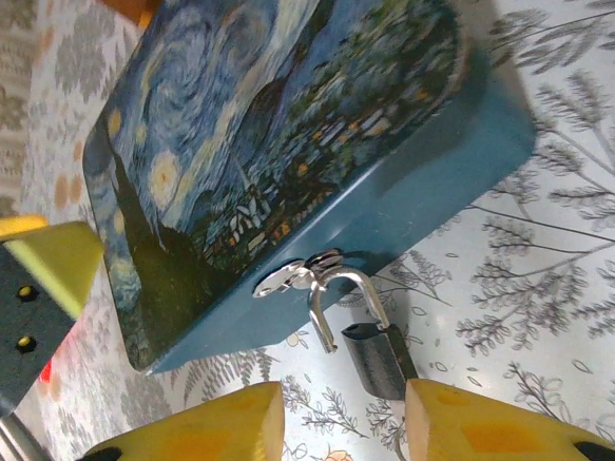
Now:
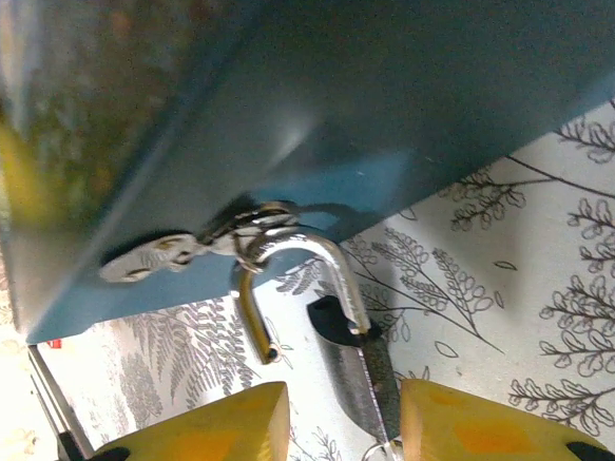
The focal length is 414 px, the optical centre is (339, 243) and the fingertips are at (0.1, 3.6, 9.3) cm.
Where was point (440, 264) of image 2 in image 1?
[414, 259]
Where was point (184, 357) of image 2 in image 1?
[202, 361]
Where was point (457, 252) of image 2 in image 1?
[424, 251]
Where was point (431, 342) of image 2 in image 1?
[409, 308]
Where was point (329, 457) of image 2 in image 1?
[336, 408]
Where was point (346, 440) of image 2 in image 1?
[350, 391]
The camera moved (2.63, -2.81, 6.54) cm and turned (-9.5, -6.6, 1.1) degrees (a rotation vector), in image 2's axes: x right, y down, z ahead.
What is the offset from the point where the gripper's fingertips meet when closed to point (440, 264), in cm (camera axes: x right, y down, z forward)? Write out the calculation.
Same point in image 1: (414, 259)
Lens distortion: small
With the camera's turn undone = (414, 259) rotated by (9.5, 6.6, -1.1) degrees = (465, 187)
Disparity in y = 187 - 264 = -77 px
Pixels from centre = 187 - 243 = -56 px
Depth = (focal length * move down - pixels from centre * move ahead) / disparity = (414 * (-2.81) - (-56) * 6.54) / (-77) = (-1163.34 - (-366.24)) / (-77) = -797.1 / (-77) = 10.4 cm
Right of the camera = (x - centre x) * depth / focal length = (440 - 339) * 10.4 / 414 = 2.5 cm
Down from the camera = (y - centre y) * depth / focal length = (264 - 243) * 10.4 / 414 = 0.5 cm
From the fingertips = (right, down, depth) - fingertips = (2.5, 0.5, 10.4) - (0.1, 3.6, 9.3) = (2.4, -3.1, 1.1) cm
Would the fingertips close on that exact spot? no
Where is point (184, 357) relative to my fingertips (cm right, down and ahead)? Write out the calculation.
Same point in image 1: (202, 361)
Lens distortion: small
With the camera's turn undone = (202, 361) rotated by (9.5, 6.6, -1.1) degrees = (258, 289)
Disparity in x = 258 - 184 = 74 px
Pixels from centre = 258 - 339 = -81 px
Depth = (focal length * move right - pixels from centre * move ahead) / disparity = (414 * 2.63 - (-81) * 6.54) / 74 = (1088.82 - (-529.74)) / 74 = 1618.56 / 74 = 21.9 cm
Right of the camera = (x - centre x) * depth / focal length = (184 - 339) * 21.9 / 414 = -8.2 cm
Down from the camera = (y - centre y) * depth / focal length = (357 - 243) * 21.9 / 414 = 6.0 cm
From the fingertips = (right, down, depth) - fingertips = (-8.2, 6.0, 21.9) - (0.1, 3.6, 9.3) = (-8.3, 2.4, 12.6) cm
Would the fingertips close on that exact spot? no
